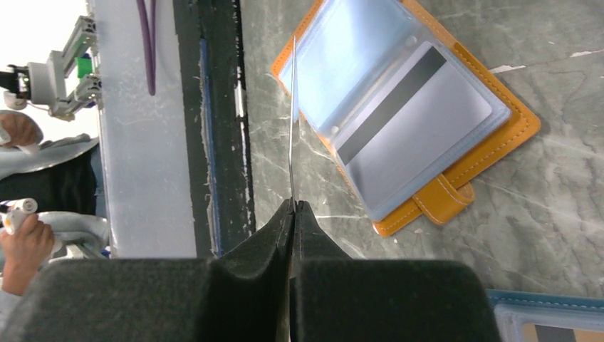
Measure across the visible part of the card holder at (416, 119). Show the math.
Physical span ≈ 9.6 cm
Opposite edges: (337, 160), (454, 39)
Span in pixels = √((454 − 337)² + (160 − 39)²) = 168 px
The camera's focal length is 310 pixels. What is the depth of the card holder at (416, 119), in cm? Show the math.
Depth = focal length × physical span ÷ span in pixels = 310 × 9.6 ÷ 168 = 17.7 cm
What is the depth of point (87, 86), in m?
0.65
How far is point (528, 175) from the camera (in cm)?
14.4
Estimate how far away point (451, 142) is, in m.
0.15
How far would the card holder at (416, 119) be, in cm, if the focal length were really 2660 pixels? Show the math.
Depth = focal length × physical span ÷ span in pixels = 2660 × 9.6 ÷ 168 = 152.0 cm
